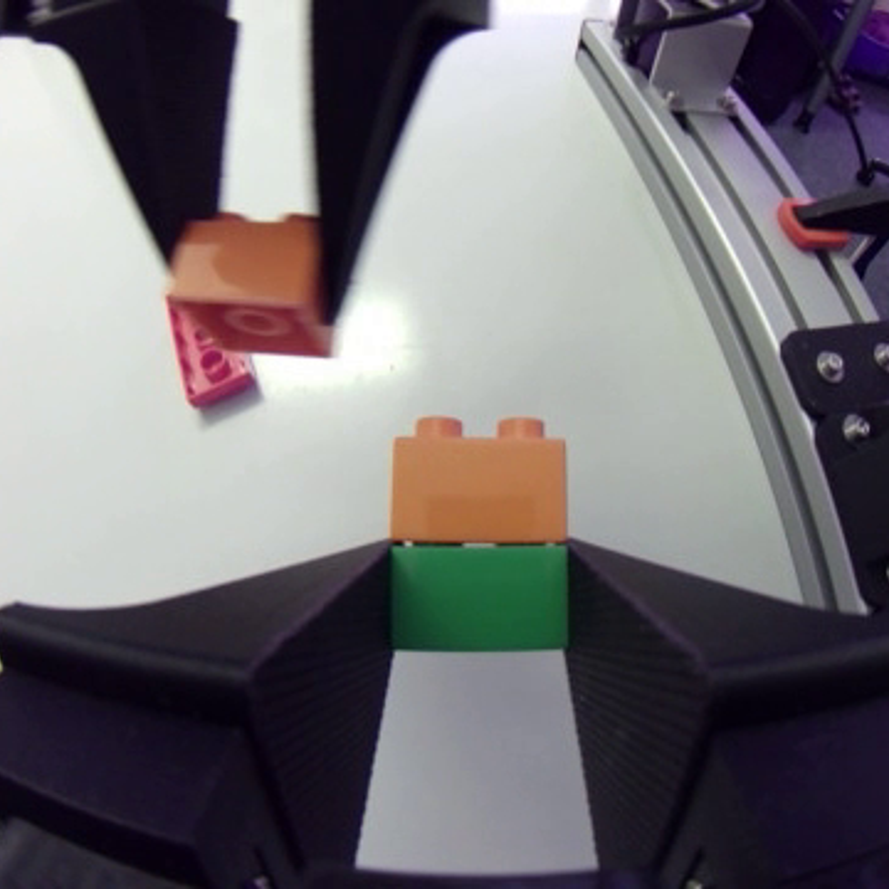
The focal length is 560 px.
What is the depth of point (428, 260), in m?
0.27
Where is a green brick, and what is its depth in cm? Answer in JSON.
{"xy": [480, 598], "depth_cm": 9.7}
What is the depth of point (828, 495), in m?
0.19
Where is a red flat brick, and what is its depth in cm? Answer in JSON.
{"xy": [206, 364], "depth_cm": 23.1}
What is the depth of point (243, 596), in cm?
6.2
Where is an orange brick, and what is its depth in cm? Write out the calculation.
Location: (482, 477)
Opposite edges: (391, 480), (564, 480)
Apparent span = 564 - 391 = 173 px
True span ≈ 3.2 cm
Depth = focal length · true span / apparent span = 560 · 3.2 / 173 = 10.4 cm
